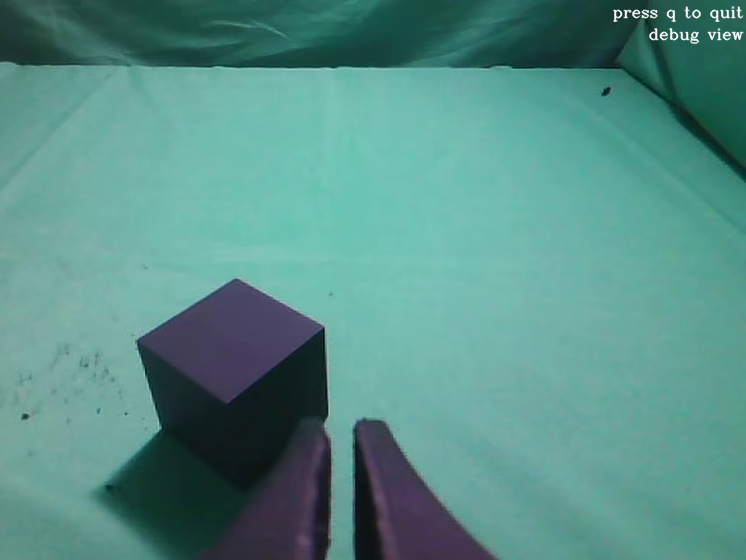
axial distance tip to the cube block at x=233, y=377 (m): 0.098
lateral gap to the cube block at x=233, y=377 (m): left: 0.036
